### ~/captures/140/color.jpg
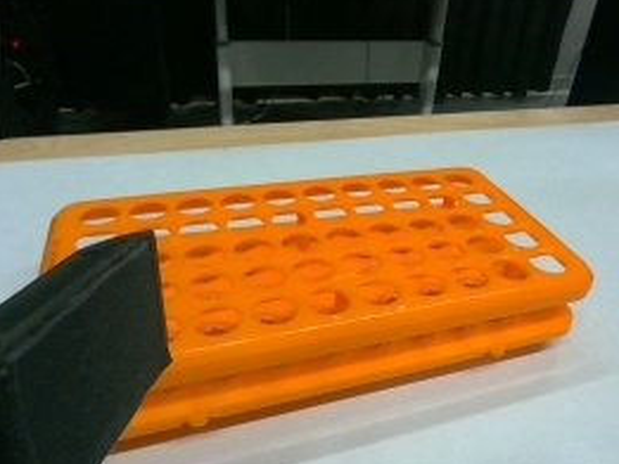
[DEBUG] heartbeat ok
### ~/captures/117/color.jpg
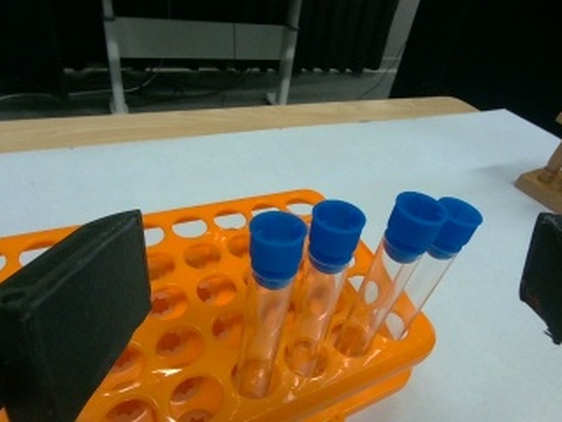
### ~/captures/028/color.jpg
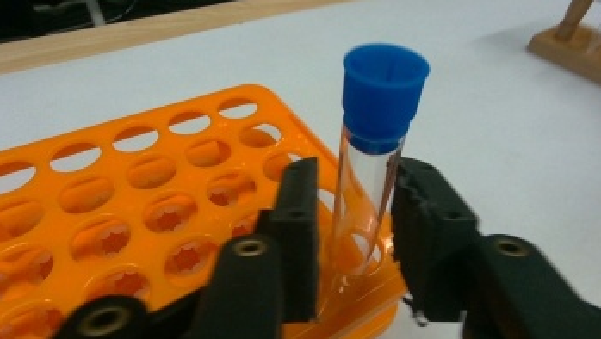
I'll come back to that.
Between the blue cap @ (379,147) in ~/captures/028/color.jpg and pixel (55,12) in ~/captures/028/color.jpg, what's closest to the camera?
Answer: the blue cap @ (379,147) in ~/captures/028/color.jpg
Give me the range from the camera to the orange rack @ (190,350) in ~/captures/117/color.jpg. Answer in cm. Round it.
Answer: 15 centimeters
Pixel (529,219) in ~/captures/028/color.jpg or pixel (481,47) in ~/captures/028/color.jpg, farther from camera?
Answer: pixel (481,47) in ~/captures/028/color.jpg
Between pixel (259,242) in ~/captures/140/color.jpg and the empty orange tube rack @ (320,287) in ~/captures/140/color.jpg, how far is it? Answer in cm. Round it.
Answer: 5 centimeters
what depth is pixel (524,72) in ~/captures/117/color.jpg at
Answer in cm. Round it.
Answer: 106 centimeters
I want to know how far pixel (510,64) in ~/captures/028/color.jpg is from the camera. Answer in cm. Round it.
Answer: 31 centimeters
